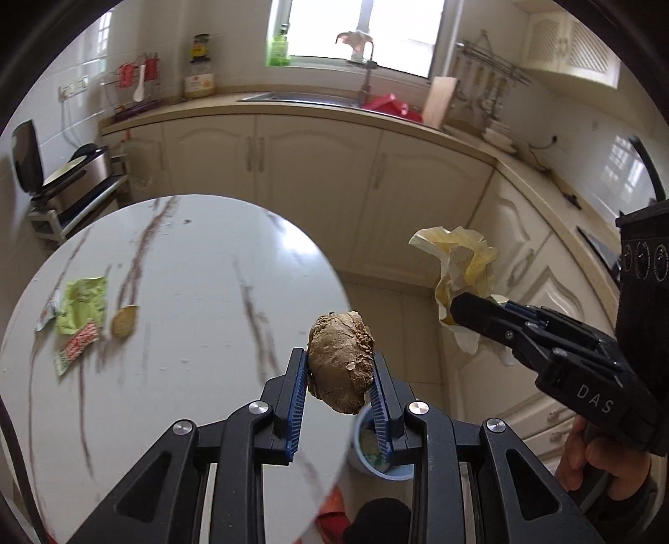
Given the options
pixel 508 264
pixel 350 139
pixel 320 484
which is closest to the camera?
pixel 320 484

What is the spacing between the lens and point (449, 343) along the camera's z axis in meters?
1.010

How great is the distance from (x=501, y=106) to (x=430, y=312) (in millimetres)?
1181

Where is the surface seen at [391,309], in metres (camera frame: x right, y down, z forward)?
(0.271, 0.080, 1.222)

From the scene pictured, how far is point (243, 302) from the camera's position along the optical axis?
0.903 feet

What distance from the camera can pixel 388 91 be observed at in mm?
1045

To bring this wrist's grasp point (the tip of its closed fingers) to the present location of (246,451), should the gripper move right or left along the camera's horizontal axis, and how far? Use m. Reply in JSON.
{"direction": "left", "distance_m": 0.023}

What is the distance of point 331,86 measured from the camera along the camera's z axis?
1065mm

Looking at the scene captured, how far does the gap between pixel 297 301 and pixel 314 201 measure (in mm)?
788

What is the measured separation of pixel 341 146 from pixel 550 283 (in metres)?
0.758

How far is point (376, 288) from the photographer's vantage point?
129.7 centimetres

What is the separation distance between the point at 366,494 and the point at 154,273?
86.3 cm

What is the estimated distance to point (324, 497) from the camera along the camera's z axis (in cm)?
15.9

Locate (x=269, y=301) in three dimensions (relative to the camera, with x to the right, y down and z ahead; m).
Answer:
(-0.068, 0.010, 0.281)

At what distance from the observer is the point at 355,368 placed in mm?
105

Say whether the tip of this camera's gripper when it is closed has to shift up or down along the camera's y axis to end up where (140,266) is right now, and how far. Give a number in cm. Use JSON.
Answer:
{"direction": "up", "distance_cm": 6.9}

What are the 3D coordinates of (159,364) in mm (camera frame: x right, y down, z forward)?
(-166, 69, 210)

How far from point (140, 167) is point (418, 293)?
1.464 metres

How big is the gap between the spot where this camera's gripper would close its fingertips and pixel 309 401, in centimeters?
10.2

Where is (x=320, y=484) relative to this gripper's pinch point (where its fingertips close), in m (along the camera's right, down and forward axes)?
(-0.010, 0.113, 0.036)

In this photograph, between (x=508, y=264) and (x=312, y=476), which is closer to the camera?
(x=312, y=476)

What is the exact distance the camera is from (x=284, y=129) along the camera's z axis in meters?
0.782

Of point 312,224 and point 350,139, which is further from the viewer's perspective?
point 312,224

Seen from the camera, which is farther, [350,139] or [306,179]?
[306,179]

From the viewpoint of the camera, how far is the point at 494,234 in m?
0.764

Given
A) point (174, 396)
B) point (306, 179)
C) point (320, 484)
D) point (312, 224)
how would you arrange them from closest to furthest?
point (320, 484) → point (174, 396) → point (306, 179) → point (312, 224)

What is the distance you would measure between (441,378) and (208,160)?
1283mm
